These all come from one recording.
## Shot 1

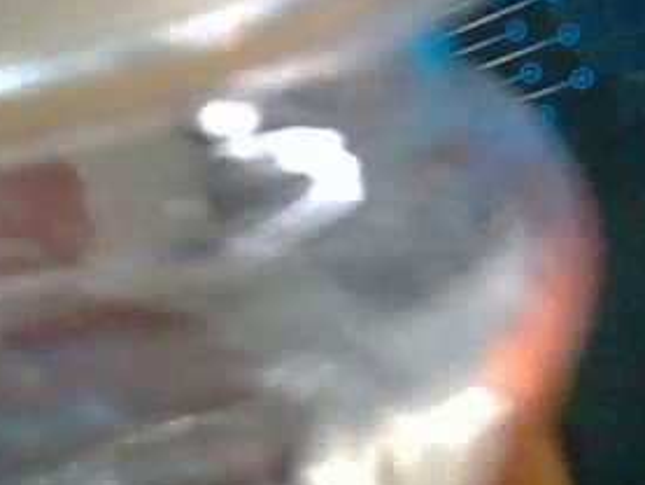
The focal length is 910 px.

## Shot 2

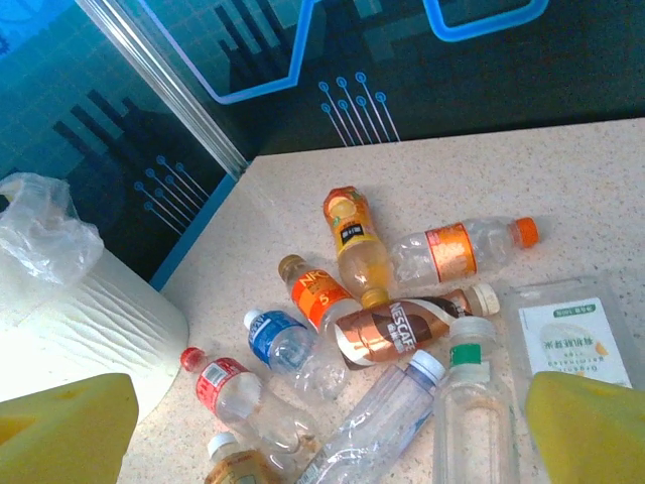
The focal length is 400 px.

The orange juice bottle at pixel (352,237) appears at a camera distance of 48 centimeters.
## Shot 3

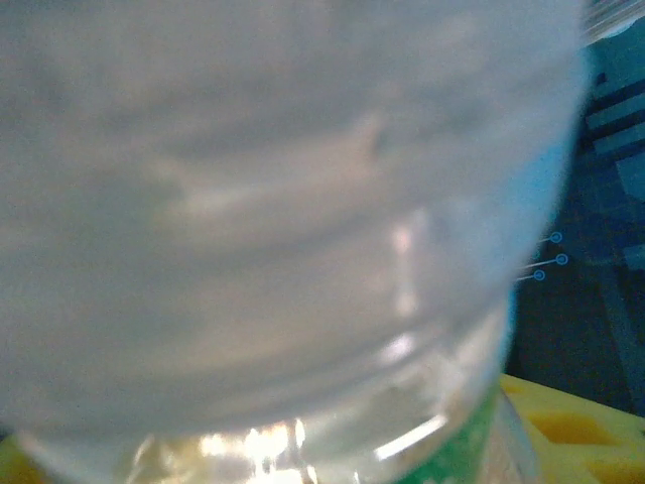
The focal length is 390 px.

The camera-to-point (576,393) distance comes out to 59 centimeters.
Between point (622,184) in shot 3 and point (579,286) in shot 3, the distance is 16 centimeters.
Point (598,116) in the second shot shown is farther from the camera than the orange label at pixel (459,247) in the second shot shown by 8 centimeters.
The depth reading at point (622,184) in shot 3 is 57 centimeters.
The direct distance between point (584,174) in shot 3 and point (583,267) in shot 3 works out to 14 centimeters.
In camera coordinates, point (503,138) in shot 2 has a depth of 55 centimeters.
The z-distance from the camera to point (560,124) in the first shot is 71 centimeters.
